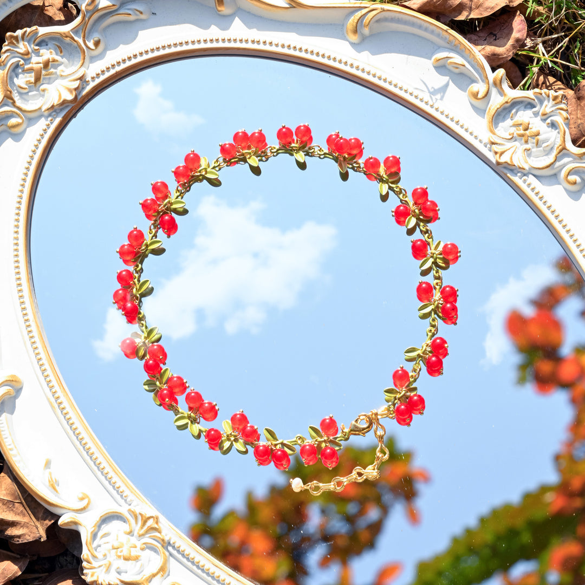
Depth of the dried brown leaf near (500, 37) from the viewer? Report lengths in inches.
Somewhere near 16.1 in.
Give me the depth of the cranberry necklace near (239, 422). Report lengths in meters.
I'd say 0.390 m.
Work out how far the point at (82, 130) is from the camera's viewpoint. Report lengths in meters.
Looks like 0.402 m.
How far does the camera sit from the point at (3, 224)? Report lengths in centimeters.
Looks like 39.5 cm.
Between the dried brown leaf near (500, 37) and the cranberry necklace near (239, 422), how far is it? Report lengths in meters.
It comes to 0.204 m.
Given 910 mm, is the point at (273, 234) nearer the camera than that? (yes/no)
Yes.
